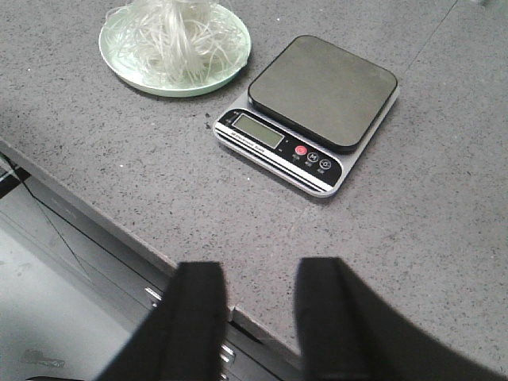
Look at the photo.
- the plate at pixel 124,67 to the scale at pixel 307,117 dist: 8.9in
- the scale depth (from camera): 16.2in
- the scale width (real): 5.5in
